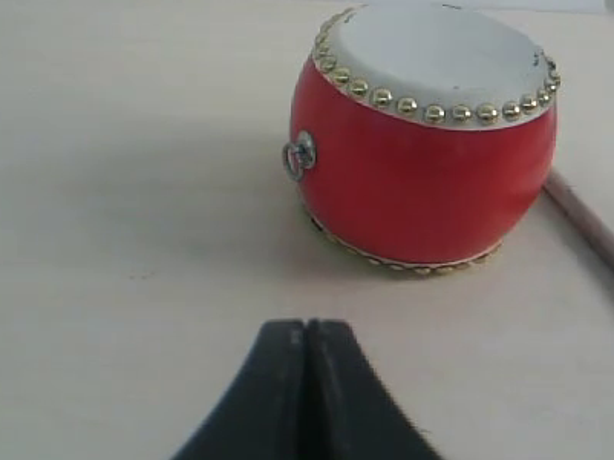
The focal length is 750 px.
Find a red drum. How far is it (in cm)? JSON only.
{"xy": [418, 154], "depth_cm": 34.5}
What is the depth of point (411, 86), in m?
0.34
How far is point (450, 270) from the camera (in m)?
0.41
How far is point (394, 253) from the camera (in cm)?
38.3
